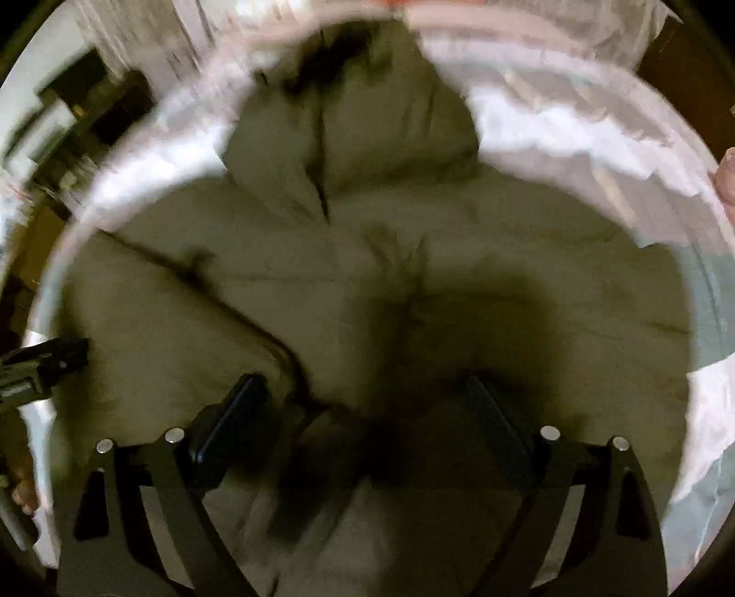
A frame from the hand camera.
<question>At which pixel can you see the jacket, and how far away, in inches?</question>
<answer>367,257, 8 inches</answer>
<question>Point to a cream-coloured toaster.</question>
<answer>I can't answer that: there isn't a cream-coloured toaster in the photo.</answer>
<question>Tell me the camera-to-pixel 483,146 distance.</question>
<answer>10 inches</answer>
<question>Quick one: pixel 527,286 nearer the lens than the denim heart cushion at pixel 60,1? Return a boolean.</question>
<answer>This photo doesn't show any denim heart cushion.</answer>
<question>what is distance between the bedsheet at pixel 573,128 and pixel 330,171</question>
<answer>15 inches</answer>
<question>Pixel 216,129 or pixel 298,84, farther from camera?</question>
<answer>pixel 216,129</answer>
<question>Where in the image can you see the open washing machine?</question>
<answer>I don't see any open washing machine in this image.</answer>
